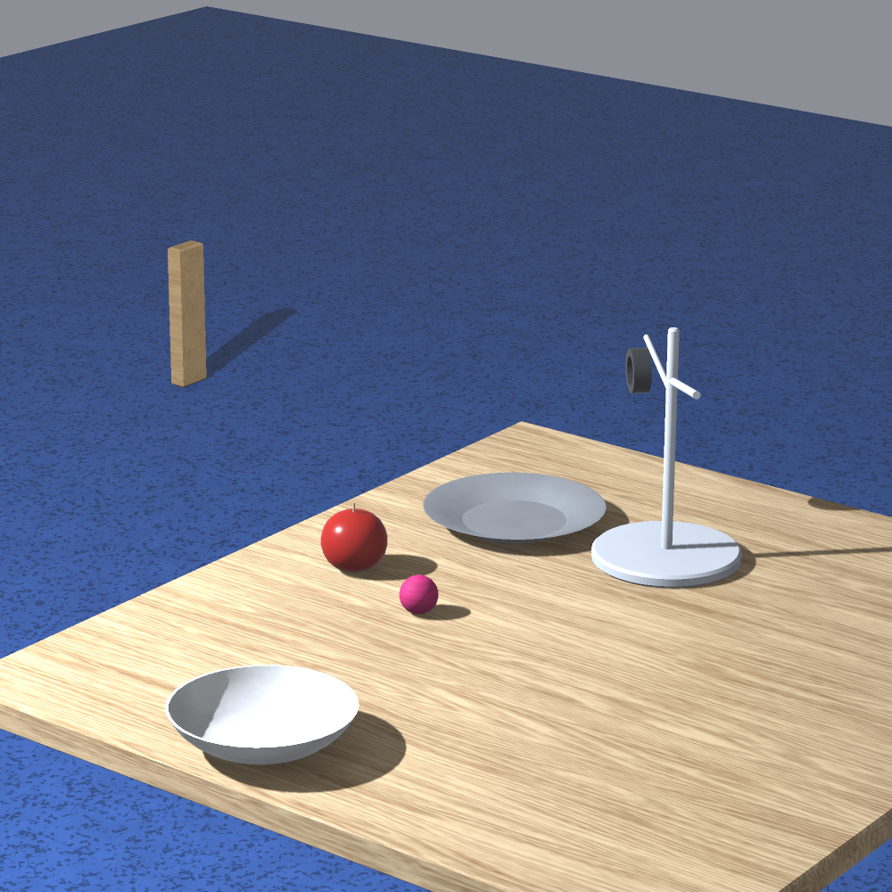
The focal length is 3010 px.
[INFO] range the plate located at (514, 507) to the bowl located at (261, 713): 0.59 meters
[INFO] depth diff the plate located at (514, 507) - the bowl located at (261, 713): 0.50 meters
[INFO] point (805, 424) z-depth: 5.77 meters
[INFO] depth order the ball located at (418, 594) vs point (209, 169) - farther: point (209, 169)
[INFO] farther from camera (point (388, 499) vs point (409, 383)): point (409, 383)
